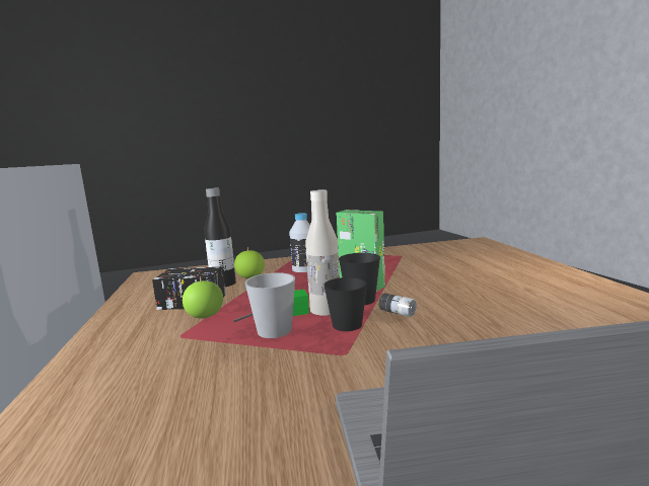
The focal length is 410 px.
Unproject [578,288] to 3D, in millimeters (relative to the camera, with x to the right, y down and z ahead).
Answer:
(518, 92, 838)

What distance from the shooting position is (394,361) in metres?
0.21

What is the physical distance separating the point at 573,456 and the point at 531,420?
0.06 m

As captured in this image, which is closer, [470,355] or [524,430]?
[470,355]

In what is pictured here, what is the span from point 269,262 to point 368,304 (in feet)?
1.43

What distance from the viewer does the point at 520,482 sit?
0.28 m

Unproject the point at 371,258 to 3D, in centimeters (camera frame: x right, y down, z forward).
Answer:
(9.7, 3.2, 84.5)

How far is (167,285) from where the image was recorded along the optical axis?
837 mm

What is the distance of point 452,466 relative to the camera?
0.858 ft

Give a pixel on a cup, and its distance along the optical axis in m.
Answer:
(272, 303), 0.667 m

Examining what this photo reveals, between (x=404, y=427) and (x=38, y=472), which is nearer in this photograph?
(x=404, y=427)

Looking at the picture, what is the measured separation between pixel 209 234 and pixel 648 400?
2.757ft

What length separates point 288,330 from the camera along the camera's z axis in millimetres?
701

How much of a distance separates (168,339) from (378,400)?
0.40 meters

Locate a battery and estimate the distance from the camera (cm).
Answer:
(398, 305), 74.2 cm

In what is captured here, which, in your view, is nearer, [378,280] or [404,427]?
[404,427]

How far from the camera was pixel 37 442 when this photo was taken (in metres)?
0.46

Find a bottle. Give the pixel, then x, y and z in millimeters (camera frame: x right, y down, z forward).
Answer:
(320,253), at (-6, 19, 746)

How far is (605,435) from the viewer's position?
0.27 metres

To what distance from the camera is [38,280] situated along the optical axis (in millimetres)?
814
